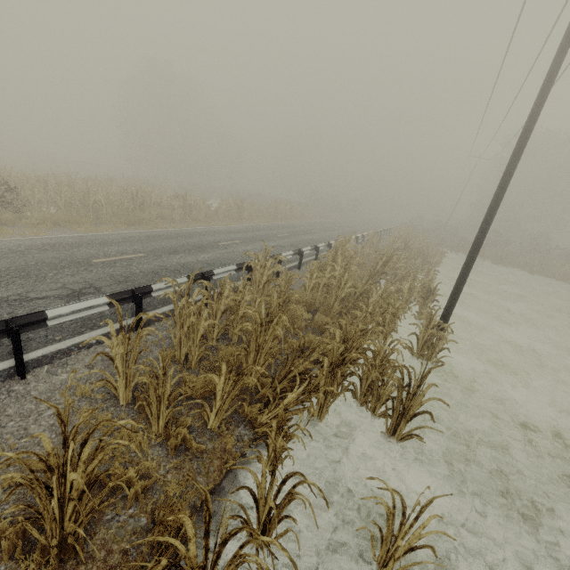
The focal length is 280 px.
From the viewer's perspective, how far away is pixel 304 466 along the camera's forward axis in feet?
14.7

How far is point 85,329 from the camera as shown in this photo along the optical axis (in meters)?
5.66

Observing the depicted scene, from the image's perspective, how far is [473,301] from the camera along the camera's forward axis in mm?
16469

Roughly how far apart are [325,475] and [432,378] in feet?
15.2

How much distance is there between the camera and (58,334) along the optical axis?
17.5 ft

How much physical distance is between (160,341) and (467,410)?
7133 mm

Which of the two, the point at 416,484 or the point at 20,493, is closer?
the point at 20,493

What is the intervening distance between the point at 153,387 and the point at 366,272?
38.1 feet

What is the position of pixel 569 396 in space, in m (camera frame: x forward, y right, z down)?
(8.20, 8.19, 3.22)

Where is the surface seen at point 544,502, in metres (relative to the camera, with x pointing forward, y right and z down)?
(4.75, 4.32, 3.63)

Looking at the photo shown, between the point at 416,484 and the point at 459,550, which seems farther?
the point at 416,484

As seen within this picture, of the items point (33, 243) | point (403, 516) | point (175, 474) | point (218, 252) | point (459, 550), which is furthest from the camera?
point (218, 252)

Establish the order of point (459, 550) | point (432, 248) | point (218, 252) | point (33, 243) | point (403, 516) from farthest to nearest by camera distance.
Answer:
point (432, 248) > point (218, 252) > point (33, 243) > point (459, 550) > point (403, 516)

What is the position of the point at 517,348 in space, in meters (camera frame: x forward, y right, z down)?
(10.95, 8.95, 2.45)

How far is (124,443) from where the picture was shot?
252cm

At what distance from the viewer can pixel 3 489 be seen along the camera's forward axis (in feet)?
9.97

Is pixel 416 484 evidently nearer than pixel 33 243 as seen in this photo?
Yes

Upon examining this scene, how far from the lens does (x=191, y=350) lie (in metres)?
5.32

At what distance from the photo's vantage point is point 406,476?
469cm

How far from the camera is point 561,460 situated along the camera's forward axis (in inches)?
227
